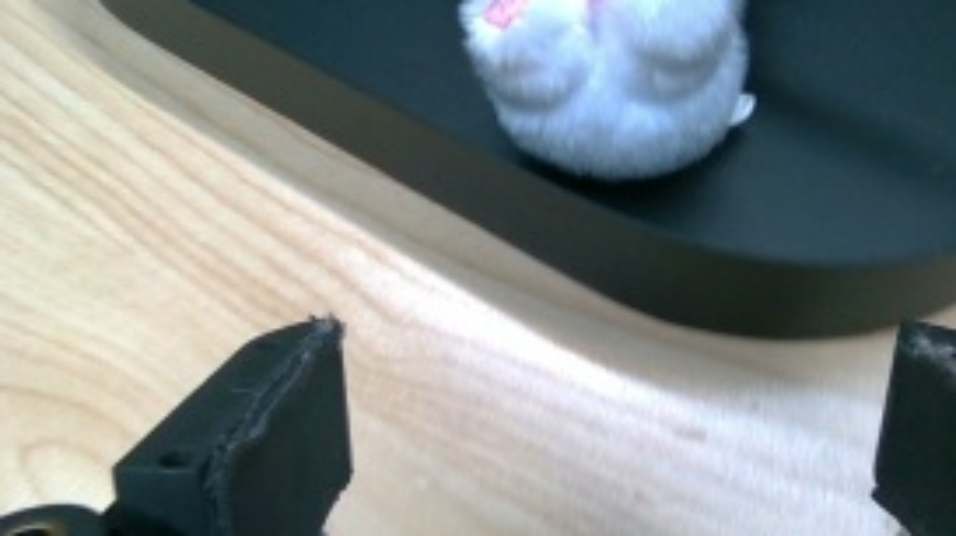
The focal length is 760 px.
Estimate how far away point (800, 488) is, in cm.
14.2
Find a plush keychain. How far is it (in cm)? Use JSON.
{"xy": [600, 8], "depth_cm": 13.6}
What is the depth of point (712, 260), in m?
0.13
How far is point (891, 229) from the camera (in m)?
0.17
